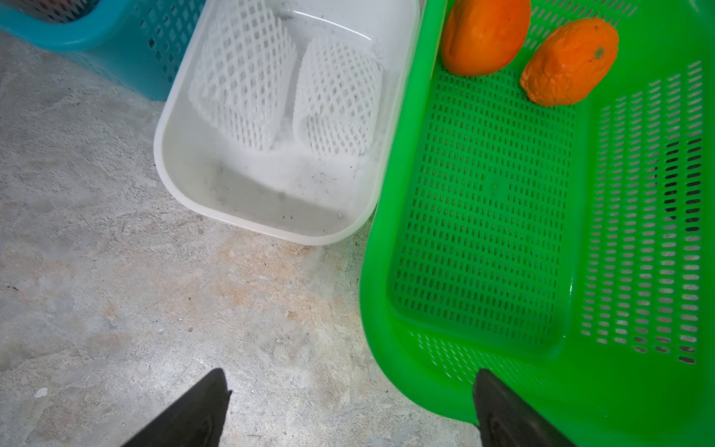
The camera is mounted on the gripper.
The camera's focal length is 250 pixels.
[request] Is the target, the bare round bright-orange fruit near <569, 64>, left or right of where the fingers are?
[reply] right
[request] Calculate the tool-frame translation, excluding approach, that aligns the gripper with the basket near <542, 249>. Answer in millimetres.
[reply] right by 206 millimetres; down by 42 millimetres
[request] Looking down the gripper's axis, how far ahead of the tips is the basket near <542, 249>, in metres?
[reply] 0.172 metres
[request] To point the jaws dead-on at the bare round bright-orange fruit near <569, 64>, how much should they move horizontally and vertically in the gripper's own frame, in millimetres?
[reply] right by 207 millimetres; up by 118 millimetres
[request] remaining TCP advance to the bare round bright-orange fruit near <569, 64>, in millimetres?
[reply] 218 millimetres
